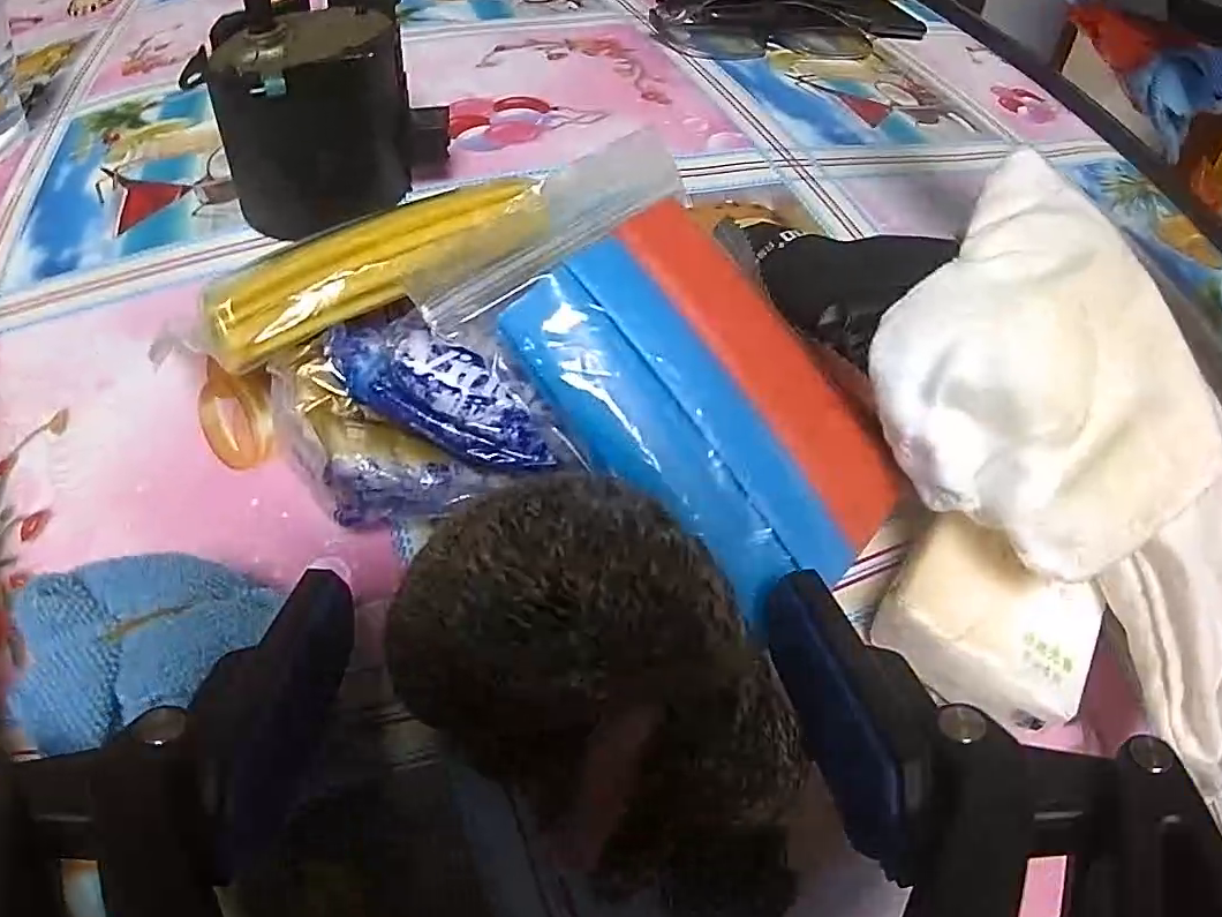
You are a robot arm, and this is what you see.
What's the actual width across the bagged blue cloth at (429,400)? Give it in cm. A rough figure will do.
Roughly 2 cm.
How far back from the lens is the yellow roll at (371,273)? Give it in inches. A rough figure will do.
Roughly 6 in.
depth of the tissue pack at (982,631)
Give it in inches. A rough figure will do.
Roughly 5 in.
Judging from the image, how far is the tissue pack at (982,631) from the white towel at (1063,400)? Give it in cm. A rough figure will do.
Roughly 5 cm.
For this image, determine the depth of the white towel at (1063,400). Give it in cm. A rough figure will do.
Roughly 11 cm.
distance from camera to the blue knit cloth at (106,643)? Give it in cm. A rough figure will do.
Roughly 10 cm.
